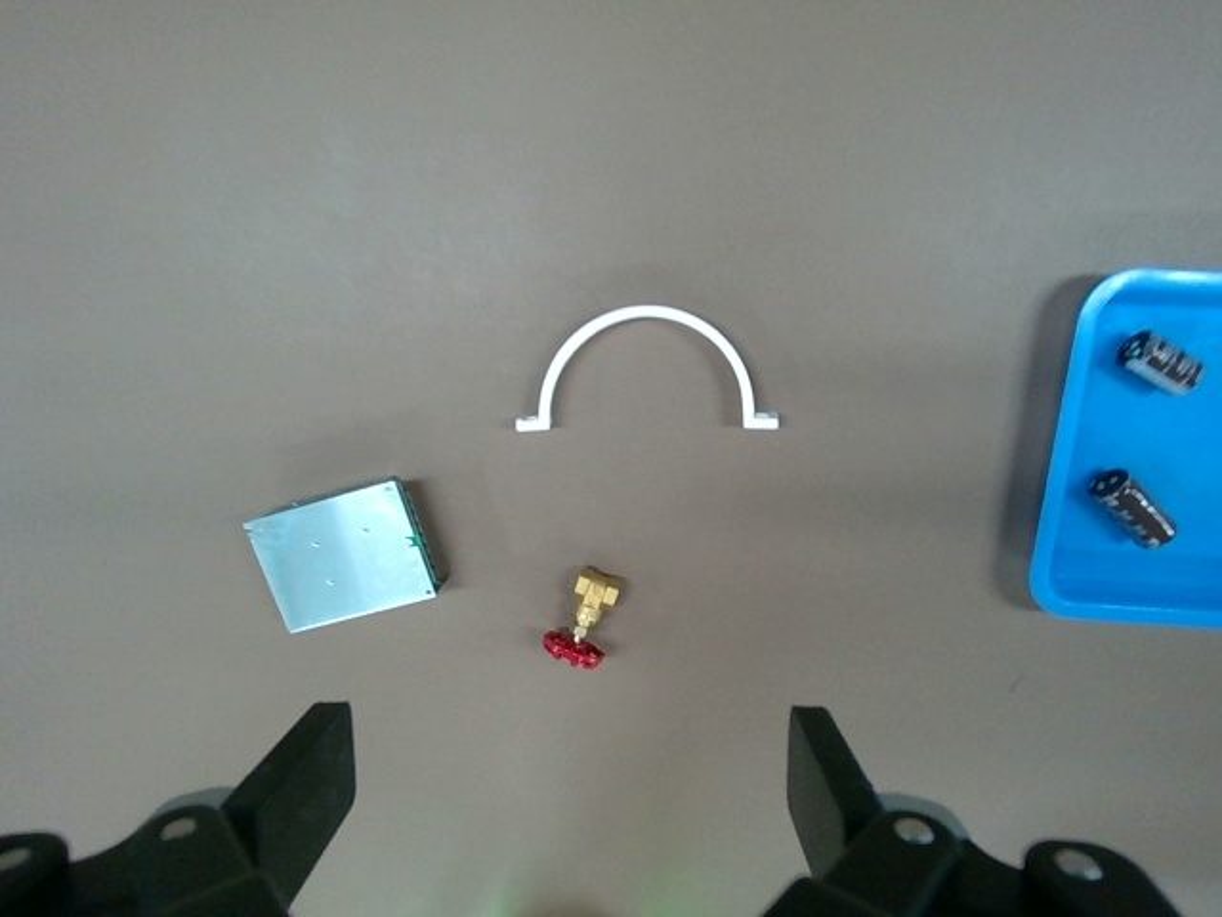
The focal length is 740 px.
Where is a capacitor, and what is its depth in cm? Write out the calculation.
Location: (1161, 360)
Edges: (1148, 382), (1173, 342)
Size in pixels = √((1173 − 1148)² + (382 − 342)²) = 47 px
True size ≈ 3.2 cm
Distance = focal length × true size / size in pixels = 740 × 3.2 / 47 = 50.4 cm
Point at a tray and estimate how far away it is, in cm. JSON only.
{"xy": [1075, 572], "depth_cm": 59.1}
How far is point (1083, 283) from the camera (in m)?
0.54
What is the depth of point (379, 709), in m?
0.65
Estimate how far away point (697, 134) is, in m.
0.53
